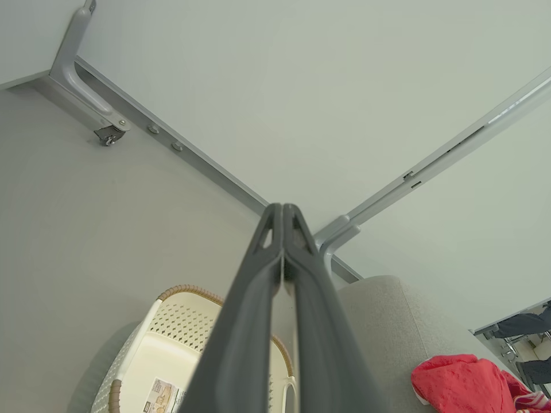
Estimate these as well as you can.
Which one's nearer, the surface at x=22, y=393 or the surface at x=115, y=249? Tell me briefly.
The surface at x=22, y=393, it seems.
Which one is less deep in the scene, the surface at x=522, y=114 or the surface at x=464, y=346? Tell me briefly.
Looks like the surface at x=464, y=346.
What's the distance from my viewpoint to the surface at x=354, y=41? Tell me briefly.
Close to 0.688 metres.
